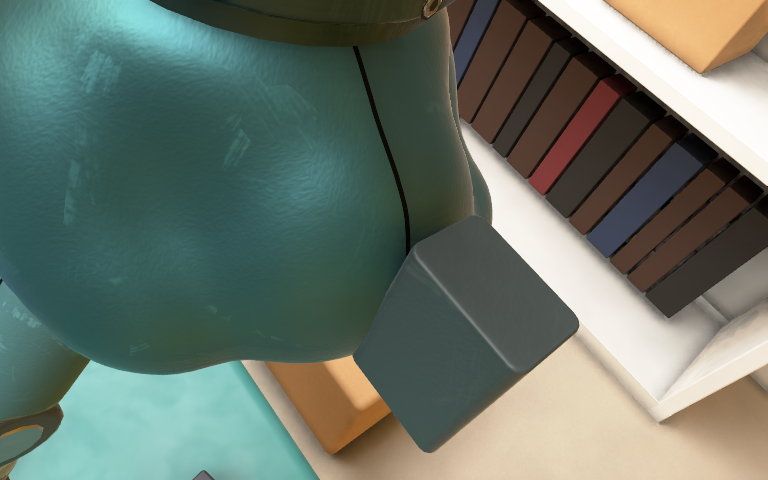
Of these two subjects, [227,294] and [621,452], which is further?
[621,452]

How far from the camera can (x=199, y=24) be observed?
6.3 cm

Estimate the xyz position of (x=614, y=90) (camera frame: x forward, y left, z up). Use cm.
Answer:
(137.7, -57.4, 37.2)

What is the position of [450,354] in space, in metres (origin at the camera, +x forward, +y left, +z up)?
(0.071, -0.009, -0.015)

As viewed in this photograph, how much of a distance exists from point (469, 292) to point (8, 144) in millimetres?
60

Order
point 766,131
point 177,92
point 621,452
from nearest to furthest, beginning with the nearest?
point 177,92, point 766,131, point 621,452

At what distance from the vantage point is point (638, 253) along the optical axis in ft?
4.875

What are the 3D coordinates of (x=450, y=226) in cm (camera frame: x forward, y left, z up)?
(7.5, -0.9, 0.2)

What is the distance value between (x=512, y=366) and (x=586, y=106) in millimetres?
1516

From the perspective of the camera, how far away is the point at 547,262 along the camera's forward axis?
4.972 ft

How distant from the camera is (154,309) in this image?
77mm

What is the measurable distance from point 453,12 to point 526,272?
1.726m

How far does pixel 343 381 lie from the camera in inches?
35.86

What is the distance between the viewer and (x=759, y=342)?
1121 millimetres

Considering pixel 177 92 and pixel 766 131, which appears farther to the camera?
pixel 766 131

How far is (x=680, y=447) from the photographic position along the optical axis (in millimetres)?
1336

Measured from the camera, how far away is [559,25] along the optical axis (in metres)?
1.510

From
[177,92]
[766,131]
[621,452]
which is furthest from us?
[621,452]

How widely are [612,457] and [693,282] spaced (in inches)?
19.27

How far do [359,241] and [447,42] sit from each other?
36 millimetres

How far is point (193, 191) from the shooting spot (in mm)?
72

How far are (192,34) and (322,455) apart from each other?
110.7cm
